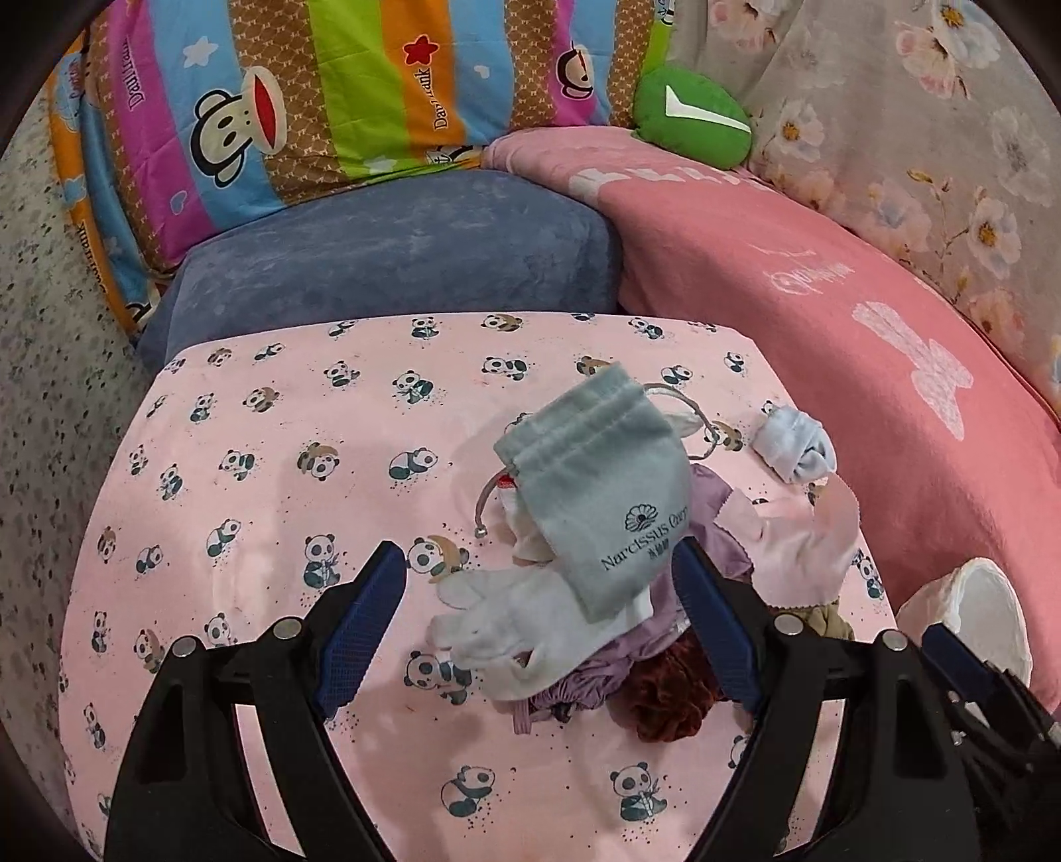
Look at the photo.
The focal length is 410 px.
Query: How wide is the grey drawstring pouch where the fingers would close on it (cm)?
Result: 7.4 cm.
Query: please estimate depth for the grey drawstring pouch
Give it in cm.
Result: 17.8 cm.
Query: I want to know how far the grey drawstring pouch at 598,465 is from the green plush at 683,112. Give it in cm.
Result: 110.7 cm.
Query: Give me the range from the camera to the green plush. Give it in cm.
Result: 77.7 cm.
